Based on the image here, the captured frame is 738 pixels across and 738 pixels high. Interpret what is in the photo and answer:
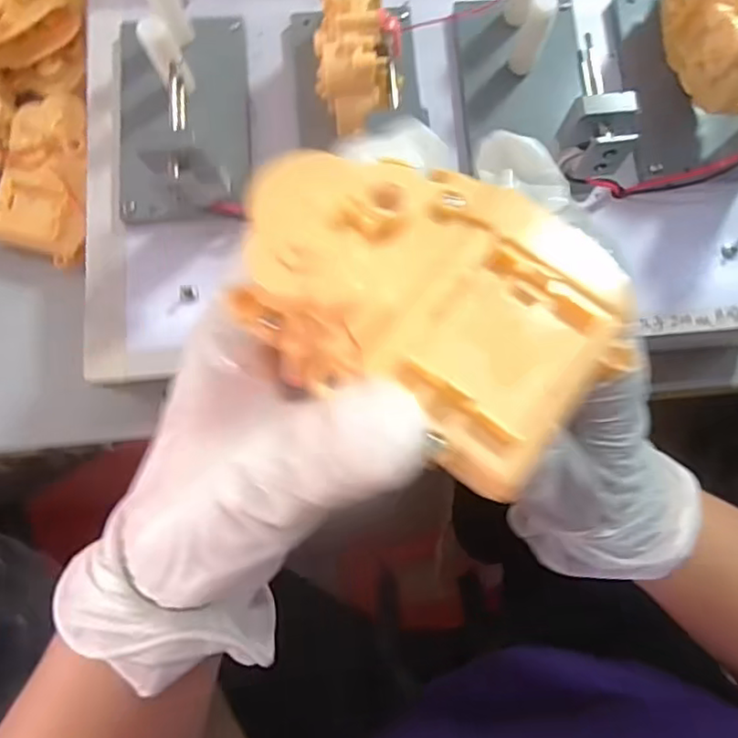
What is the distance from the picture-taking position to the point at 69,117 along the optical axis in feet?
1.205

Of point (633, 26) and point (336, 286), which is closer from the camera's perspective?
point (336, 286)

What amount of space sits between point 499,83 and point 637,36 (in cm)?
8.3

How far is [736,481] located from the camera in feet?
2.983

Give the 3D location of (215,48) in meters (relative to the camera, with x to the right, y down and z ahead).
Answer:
(-0.086, -0.182, 0.331)

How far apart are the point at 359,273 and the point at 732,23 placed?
9.81 inches

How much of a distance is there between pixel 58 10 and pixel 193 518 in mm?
346

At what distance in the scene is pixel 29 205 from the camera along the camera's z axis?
1.220 feet

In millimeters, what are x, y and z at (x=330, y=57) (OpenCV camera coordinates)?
(-17, -138, 257)

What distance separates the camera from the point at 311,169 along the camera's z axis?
15.4 centimetres

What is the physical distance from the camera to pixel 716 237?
0.325m

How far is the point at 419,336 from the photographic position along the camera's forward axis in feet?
0.474

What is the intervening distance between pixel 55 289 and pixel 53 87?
0.125 metres

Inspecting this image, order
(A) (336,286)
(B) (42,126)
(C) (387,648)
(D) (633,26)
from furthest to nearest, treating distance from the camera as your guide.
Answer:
(C) (387,648), (B) (42,126), (D) (633,26), (A) (336,286)

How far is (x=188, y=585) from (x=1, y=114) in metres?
0.353

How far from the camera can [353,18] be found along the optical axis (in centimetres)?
25.0

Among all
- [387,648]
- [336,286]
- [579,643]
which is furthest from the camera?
[387,648]

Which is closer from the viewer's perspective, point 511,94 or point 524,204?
point 524,204

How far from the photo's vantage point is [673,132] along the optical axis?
32.2 centimetres

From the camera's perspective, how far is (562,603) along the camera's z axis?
431 mm

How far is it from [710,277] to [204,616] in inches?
11.76

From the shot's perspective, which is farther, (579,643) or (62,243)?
(579,643)

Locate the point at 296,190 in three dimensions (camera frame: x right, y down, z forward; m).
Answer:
(-0.018, -0.045, 0.148)
